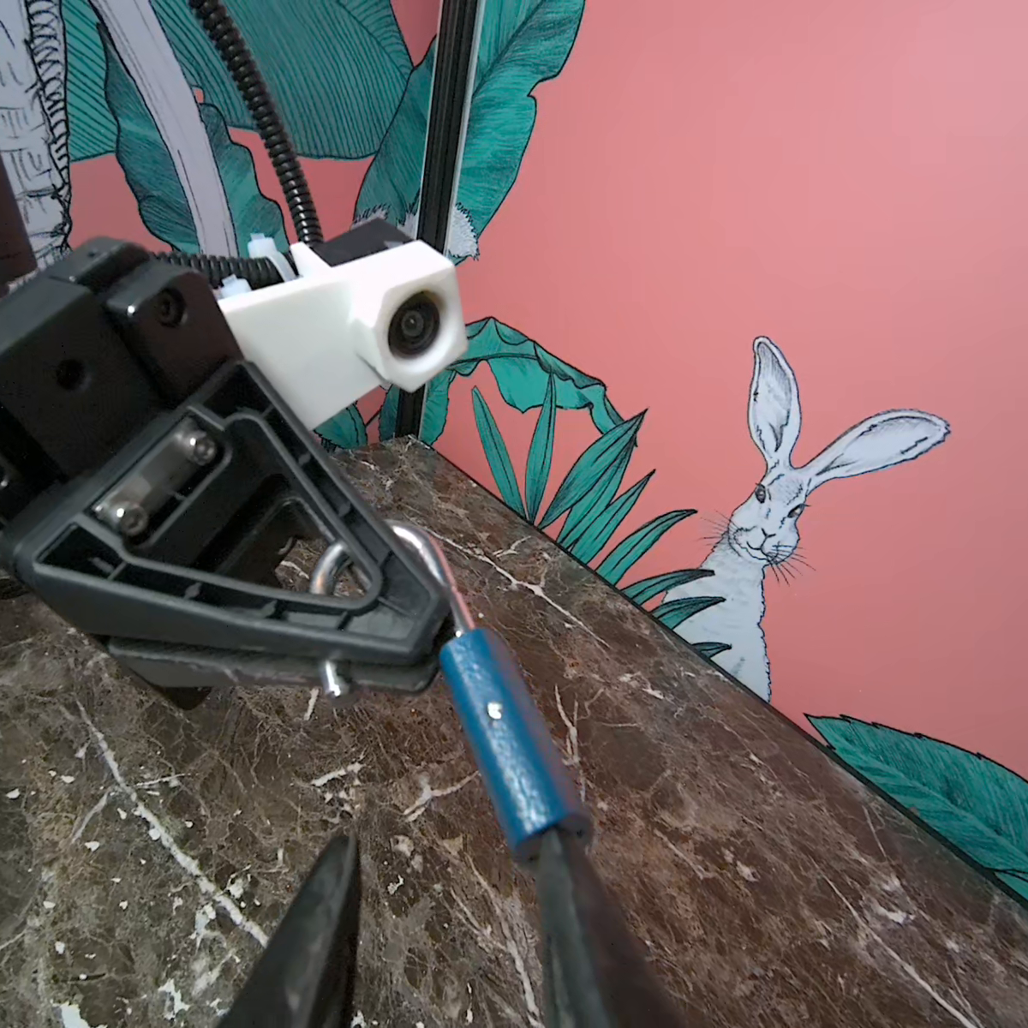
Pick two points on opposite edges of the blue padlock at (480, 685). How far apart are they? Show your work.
Physical size ≈ 1.3 cm
Edge pixels: (452, 696), (520, 670)
Apparent size = sqrt((520 - 452)^2 + (696 - 670)^2) = 73 px
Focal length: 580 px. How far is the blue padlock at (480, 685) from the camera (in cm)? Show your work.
Depth = focal length * physical size / apparent size = 580 * 1.3 / 73 = 10.3 cm
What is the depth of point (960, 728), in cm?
48.6
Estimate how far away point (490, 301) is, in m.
0.773
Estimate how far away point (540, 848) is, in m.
0.084
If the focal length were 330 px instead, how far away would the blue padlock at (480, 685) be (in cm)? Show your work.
Depth = focal length * physical size / apparent size = 330 * 1.3 / 73 = 5.9 cm
